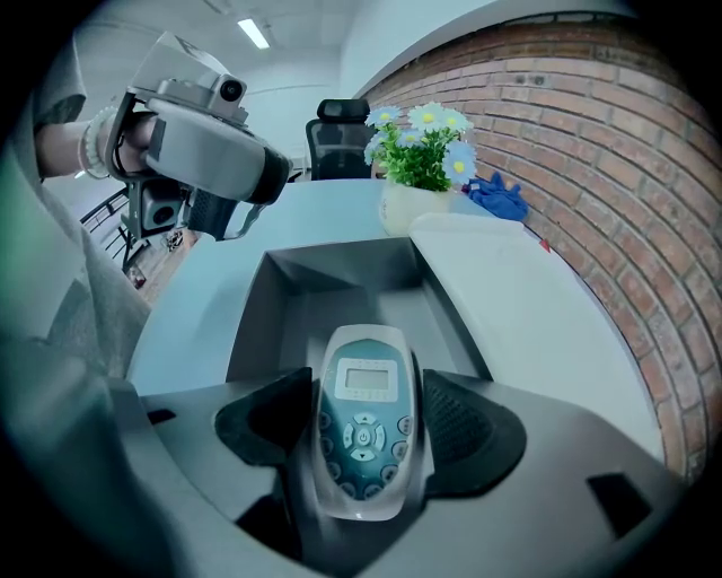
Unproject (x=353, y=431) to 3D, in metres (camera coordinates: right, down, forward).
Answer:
(-0.004, 0.068, 0.066)

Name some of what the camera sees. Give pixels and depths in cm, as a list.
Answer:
- white-and-teal remote control (361, 423): 6.8 cm
- open dark grey container (253, 326): 9.7 cm

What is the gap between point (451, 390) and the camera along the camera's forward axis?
0.060m

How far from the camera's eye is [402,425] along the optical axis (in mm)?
67

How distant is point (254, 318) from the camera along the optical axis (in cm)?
9.9

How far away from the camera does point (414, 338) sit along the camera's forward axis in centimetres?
13.2

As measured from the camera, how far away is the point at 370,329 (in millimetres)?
101

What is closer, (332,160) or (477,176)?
(477,176)

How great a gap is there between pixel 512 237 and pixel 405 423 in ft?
0.585

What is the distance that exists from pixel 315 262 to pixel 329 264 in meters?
0.013

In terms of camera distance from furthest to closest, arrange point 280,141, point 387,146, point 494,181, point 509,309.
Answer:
point 280,141 → point 494,181 → point 387,146 → point 509,309

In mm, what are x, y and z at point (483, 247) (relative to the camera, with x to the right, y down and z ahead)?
(94, -31, 115)

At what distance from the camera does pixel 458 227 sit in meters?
0.127

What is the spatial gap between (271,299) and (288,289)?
0.030 meters

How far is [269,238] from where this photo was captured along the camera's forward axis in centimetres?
25.2

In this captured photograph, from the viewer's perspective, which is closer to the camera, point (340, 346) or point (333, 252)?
point (340, 346)

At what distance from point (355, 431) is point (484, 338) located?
0.244 ft

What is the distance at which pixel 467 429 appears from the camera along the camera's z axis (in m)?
0.044
